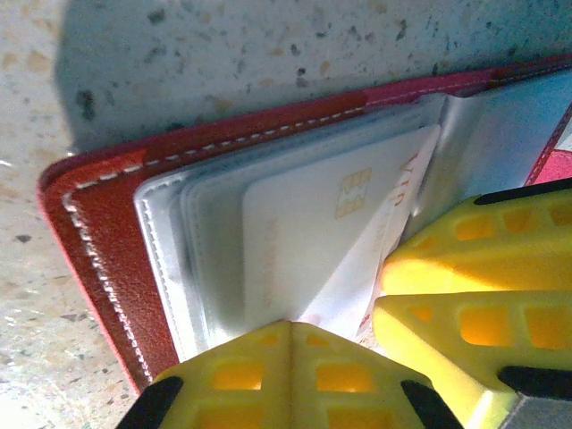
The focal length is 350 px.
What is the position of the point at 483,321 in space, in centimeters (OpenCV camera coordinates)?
(4.6, 2.5, 8.1)

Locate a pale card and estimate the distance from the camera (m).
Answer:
(304, 242), 0.078 m

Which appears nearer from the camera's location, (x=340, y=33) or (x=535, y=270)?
(x=340, y=33)

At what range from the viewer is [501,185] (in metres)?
0.128

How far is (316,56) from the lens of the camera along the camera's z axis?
0.203 feet

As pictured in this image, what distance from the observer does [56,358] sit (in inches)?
2.74

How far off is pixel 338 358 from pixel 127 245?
4.6 centimetres

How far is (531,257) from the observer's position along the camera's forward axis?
89 mm

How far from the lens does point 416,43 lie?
7.3 centimetres

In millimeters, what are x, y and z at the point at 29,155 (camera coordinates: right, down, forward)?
(-35, -8, 47)

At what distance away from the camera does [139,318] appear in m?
0.071

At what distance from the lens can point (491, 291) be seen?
0.268 ft

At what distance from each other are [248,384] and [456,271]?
66 mm

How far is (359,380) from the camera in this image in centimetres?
7.1

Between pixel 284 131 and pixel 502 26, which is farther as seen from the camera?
pixel 502 26

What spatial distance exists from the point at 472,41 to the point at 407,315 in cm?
6.9

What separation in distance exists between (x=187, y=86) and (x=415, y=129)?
5.2cm
